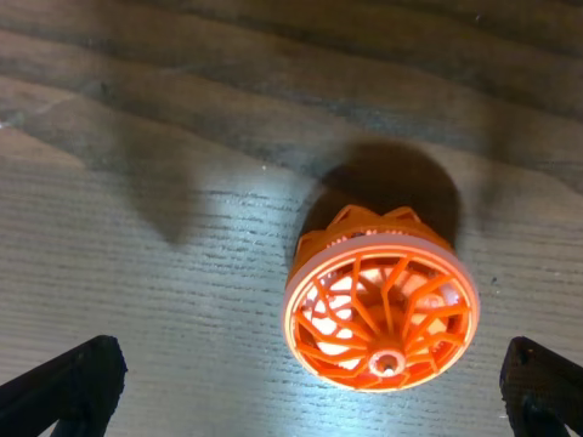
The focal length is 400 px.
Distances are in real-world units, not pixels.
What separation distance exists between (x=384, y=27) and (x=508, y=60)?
0.104 feet

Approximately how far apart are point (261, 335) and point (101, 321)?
2.18 inches

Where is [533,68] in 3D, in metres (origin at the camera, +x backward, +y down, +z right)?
(-0.094, -0.037, 0.060)

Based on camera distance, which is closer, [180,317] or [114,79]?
[114,79]

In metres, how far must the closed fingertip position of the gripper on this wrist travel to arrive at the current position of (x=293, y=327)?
0.009

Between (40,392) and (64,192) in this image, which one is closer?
(40,392)

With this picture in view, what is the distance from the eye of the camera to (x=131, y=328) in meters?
0.138

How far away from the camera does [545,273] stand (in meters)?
0.119

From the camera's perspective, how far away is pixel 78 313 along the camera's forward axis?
136 mm

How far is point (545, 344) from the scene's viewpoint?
13.1cm

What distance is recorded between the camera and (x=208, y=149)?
10.8 centimetres

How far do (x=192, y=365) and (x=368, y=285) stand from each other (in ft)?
0.270

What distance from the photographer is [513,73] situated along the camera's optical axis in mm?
95

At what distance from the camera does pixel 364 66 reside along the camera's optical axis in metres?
0.096

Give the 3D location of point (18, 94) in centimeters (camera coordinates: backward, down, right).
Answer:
(-10.5, -3.3, -7.1)

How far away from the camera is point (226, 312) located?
13.3cm

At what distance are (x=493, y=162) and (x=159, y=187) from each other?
0.093 m

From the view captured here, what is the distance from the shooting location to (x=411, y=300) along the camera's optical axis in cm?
9.5

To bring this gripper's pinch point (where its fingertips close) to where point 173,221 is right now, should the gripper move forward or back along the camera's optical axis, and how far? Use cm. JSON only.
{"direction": "forward", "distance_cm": 2.4}

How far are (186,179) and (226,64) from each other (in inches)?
1.31

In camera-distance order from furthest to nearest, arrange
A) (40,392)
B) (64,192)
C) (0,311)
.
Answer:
(0,311), (64,192), (40,392)

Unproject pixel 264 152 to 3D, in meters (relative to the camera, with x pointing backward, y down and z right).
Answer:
(-0.108, -0.018, -0.007)

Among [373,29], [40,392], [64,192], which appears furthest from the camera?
[64,192]

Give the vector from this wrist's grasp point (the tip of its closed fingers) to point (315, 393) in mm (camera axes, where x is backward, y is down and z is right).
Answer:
(-52, 32, 6)

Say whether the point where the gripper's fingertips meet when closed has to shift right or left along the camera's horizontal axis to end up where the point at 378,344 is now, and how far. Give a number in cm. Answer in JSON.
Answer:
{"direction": "right", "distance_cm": 1.8}

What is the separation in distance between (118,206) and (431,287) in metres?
0.090

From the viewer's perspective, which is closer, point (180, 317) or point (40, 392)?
point (40, 392)
